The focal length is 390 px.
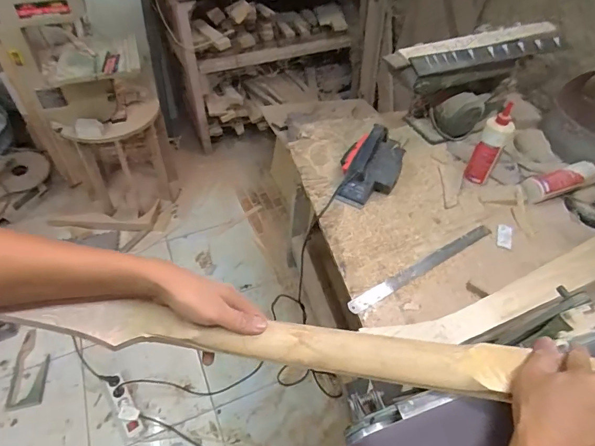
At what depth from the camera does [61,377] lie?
1.356 meters

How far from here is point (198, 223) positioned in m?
1.877

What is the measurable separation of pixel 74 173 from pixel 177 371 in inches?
43.58

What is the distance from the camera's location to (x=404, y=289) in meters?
0.855

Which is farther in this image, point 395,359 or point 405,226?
point 405,226

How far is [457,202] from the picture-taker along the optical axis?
1030 millimetres

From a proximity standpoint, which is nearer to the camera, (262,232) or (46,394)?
(46,394)

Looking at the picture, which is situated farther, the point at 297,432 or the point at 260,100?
the point at 260,100

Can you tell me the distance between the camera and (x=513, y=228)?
0.977m

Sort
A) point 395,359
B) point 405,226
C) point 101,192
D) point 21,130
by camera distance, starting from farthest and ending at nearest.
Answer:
point 21,130 → point 101,192 → point 405,226 → point 395,359

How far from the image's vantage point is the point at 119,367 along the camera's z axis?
141.1cm

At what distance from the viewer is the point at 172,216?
1852mm

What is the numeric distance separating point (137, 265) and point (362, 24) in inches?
83.31

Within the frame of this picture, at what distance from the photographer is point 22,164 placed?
175.2cm

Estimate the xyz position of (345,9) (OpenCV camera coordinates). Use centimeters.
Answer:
(25.4, -113.0, 206.3)

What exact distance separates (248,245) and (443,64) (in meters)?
1.144

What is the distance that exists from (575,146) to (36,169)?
210.9 centimetres

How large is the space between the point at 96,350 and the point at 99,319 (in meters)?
1.159

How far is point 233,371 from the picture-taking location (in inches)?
55.35

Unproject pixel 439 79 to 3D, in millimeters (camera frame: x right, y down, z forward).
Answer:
(370, -374, 1025)

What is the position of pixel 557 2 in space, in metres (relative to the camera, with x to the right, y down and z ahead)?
(0.927, -0.787, 1.407)

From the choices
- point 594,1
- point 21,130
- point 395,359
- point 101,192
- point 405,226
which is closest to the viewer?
point 395,359

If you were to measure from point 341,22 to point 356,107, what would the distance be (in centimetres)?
46.8
